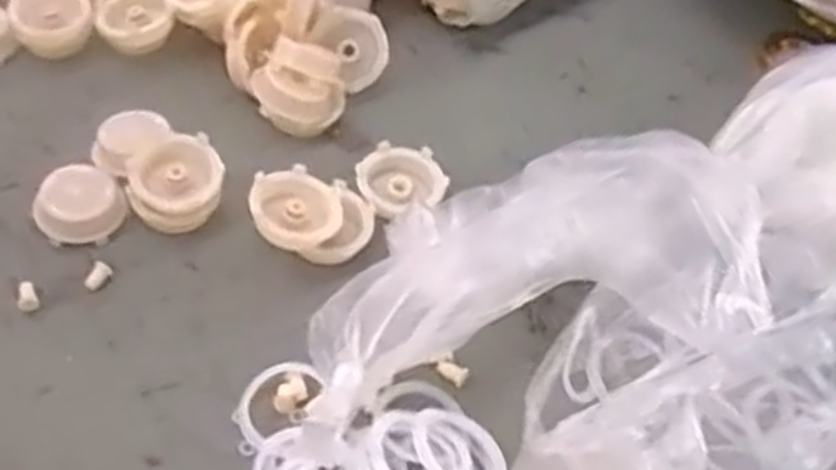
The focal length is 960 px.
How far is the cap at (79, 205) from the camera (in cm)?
57.1
